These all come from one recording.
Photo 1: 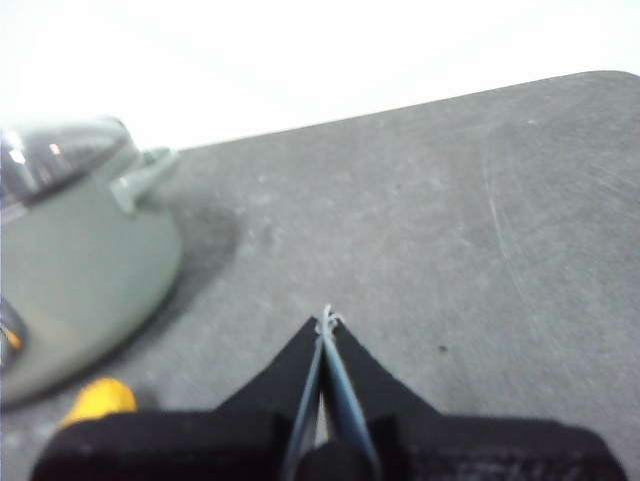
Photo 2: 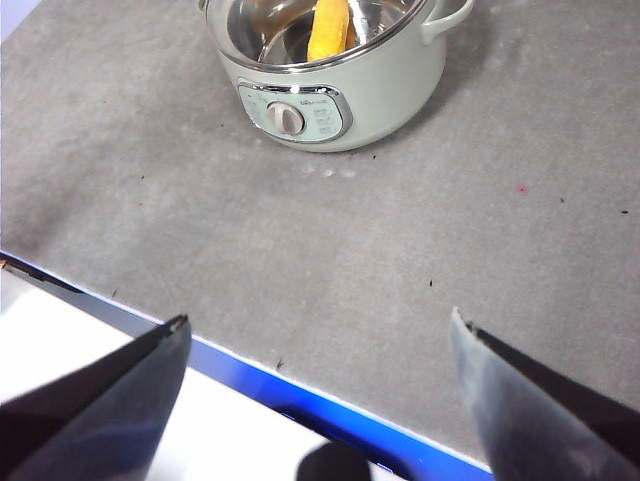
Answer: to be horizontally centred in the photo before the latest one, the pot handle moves right.
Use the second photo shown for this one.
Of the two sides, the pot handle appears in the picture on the right.
